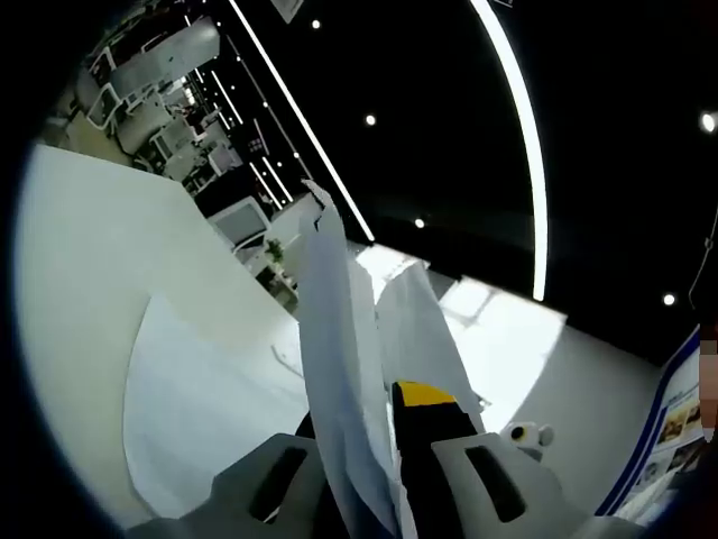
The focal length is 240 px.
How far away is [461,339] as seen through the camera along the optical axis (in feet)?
9.111

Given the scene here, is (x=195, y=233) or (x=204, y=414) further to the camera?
(x=195, y=233)

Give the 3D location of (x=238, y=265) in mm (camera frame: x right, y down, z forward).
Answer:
(-499, -18, 729)

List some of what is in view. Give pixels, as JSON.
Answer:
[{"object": "white table", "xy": [90, 292]}]

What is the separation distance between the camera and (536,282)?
2121 millimetres

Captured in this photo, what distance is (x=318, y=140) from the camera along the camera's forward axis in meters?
3.456

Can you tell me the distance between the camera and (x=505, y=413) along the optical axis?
6.080 feet

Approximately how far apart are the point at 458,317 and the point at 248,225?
2.719 m

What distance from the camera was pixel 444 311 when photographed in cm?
320.6

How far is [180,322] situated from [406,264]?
427.8 cm

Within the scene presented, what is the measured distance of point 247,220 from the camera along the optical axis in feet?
4.653

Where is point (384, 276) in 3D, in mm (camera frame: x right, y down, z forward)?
(85, 114, 4363)

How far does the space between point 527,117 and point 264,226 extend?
1990 mm

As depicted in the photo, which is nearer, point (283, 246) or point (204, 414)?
point (204, 414)

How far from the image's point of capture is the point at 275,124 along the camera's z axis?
4.481 m

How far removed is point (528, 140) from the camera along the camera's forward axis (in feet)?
4.077

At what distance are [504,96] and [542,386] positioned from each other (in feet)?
9.702

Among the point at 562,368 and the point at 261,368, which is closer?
the point at 261,368
